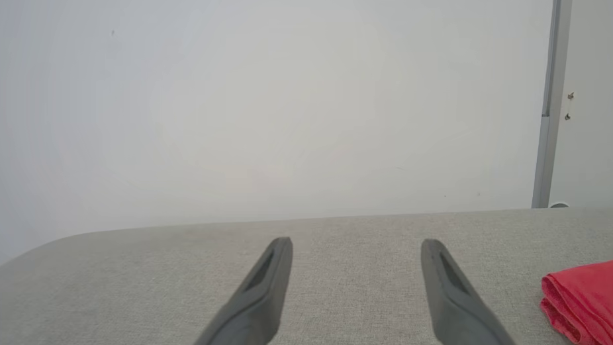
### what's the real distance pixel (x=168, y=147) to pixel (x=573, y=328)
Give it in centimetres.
59.2 cm

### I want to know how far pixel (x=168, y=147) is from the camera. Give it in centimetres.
58.8 cm

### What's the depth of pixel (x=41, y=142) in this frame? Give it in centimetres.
60.0 cm

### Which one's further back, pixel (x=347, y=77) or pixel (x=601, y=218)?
pixel (x=347, y=77)

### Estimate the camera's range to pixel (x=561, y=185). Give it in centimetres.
54.0 cm

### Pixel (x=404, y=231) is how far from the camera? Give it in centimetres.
39.6 cm

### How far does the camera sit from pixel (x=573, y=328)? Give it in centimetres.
20.3 cm

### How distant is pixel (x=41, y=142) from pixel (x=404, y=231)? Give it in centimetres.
61.4 cm

